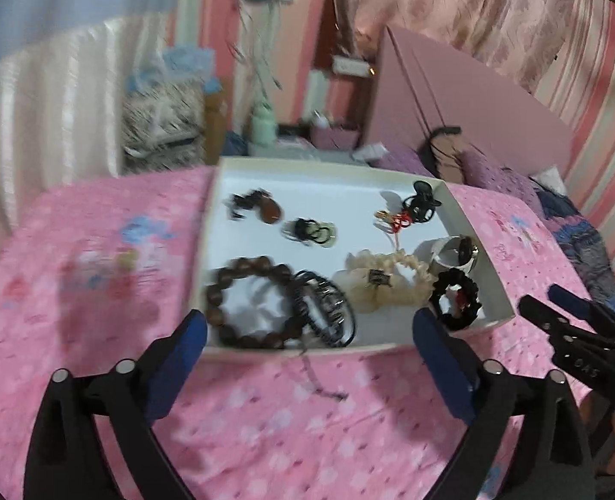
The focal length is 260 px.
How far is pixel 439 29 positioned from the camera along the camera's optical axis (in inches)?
29.04

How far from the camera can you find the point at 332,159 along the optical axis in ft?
3.277

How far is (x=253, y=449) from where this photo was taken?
154 millimetres

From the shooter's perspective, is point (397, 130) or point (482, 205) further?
point (397, 130)

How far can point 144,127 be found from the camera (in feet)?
1.660

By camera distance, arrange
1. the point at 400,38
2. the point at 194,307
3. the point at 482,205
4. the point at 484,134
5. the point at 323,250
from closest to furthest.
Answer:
the point at 194,307, the point at 323,250, the point at 482,205, the point at 400,38, the point at 484,134

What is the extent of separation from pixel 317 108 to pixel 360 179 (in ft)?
2.701

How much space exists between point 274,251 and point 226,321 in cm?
9.4

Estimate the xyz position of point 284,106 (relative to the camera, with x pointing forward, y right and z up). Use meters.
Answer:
(0.978, -0.097, 0.587)

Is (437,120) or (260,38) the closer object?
(260,38)

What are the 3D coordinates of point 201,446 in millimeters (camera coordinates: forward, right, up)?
(146, -78, -147)

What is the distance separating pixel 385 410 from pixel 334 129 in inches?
40.13

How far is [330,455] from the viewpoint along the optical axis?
0.519 ft

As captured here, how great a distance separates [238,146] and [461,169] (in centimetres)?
93.2

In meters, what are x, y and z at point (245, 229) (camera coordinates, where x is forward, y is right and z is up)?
(0.285, -0.068, 0.022)

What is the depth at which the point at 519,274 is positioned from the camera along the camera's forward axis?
12.13 inches

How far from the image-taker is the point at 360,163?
1.003 m

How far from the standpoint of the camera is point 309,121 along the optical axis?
3.377ft

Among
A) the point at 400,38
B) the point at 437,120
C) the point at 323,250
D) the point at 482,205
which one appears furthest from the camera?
the point at 437,120

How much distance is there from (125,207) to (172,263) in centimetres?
11.3

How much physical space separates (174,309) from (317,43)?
102.9 centimetres

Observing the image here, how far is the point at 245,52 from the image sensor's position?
0.771 metres

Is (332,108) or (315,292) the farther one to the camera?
(332,108)
